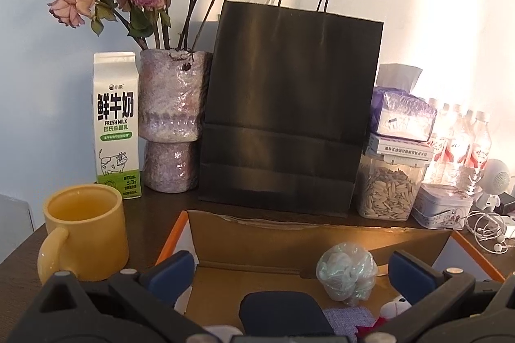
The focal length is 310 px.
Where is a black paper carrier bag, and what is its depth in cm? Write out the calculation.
Position in the image: (290, 110)
Opposite edges: (210, 73), (371, 96)
Span in the image = √((371 - 210)² + (96 - 73)²) = 163 px
True span ≈ 24.9 cm
Distance from the camera = focal length · true span / span in the image = 310 · 24.9 / 163 = 47.4 cm
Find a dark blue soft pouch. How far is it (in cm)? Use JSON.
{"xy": [282, 310], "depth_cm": 23.5}
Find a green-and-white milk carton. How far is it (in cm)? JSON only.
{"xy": [115, 126], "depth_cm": 39.9}
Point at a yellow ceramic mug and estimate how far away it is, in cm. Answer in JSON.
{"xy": [86, 232], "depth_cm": 24.4}
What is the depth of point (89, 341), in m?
0.049
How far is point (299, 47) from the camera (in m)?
0.436
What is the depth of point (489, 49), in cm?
53.0
